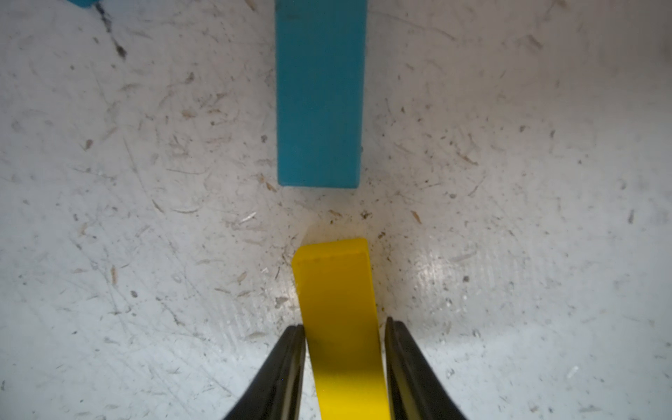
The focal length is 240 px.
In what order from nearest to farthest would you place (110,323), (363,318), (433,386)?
(433,386) → (363,318) → (110,323)

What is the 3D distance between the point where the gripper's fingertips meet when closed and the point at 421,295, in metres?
0.04

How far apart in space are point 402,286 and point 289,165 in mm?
68

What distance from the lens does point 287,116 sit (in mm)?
80

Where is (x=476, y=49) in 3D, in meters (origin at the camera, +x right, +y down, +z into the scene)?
(0.050, -0.053, 0.084)

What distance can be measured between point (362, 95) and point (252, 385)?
0.298ft

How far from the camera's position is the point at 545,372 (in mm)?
106

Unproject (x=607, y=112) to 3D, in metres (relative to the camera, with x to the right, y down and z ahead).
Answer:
(0.099, -0.033, 0.086)

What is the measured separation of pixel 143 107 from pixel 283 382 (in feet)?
0.36

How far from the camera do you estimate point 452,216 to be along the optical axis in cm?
9.6

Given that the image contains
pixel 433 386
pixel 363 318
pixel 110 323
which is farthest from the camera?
pixel 110 323

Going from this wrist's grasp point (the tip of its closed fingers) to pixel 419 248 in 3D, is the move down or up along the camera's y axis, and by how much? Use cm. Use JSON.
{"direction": "up", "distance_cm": 3.5}

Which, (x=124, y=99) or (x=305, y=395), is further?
(x=305, y=395)

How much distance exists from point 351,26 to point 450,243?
83 millimetres

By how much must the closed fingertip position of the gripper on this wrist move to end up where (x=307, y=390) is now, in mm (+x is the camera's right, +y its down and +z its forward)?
(-14, 32, 19)

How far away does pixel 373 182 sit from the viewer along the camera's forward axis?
95 mm

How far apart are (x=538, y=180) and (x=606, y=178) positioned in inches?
0.98

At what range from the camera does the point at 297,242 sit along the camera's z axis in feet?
0.33

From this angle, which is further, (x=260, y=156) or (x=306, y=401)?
(x=306, y=401)

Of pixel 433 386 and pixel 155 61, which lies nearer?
pixel 433 386

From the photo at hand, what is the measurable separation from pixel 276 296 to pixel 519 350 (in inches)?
4.37

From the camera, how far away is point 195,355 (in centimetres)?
11.2

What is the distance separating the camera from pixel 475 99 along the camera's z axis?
0.09m

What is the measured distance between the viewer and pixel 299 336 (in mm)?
92

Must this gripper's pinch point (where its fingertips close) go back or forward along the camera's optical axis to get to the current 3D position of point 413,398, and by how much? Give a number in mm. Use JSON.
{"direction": "back", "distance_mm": 29}

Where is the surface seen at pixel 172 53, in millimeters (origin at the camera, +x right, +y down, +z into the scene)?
(-62, -55, 90)

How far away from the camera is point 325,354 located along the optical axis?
9.1 cm
